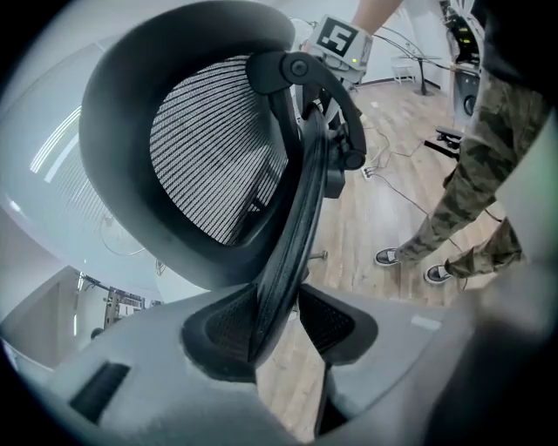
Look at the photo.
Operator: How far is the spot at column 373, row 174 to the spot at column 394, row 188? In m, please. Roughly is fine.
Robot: Around 0.24 m.
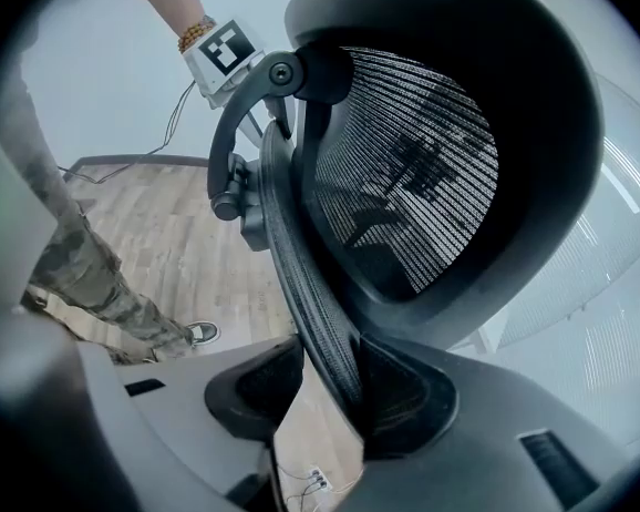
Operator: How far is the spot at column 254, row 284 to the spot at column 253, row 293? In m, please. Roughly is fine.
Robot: Around 0.06 m.
